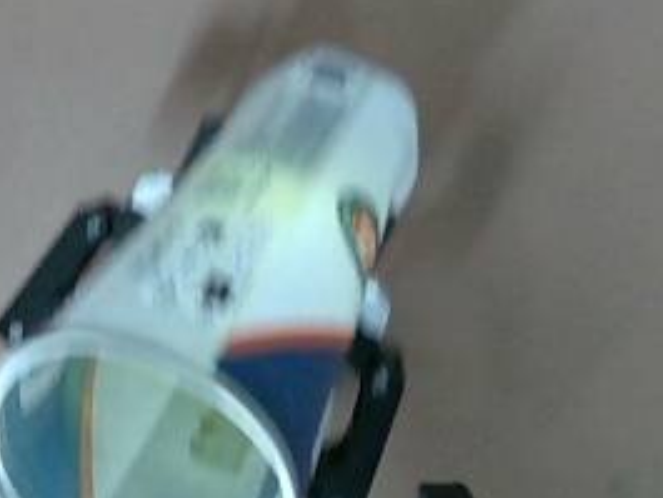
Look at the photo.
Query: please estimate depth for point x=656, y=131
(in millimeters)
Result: Close to 400 millimeters.
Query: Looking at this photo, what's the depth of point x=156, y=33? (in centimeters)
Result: Roughly 39.1 centimeters from the viewpoint.
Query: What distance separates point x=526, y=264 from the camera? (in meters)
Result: The camera is 0.429 meters from point x=526, y=264.
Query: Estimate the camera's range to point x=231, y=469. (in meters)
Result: Looks like 0.229 meters.
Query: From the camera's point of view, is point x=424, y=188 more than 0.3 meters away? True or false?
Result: True.
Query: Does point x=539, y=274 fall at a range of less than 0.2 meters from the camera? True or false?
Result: False.
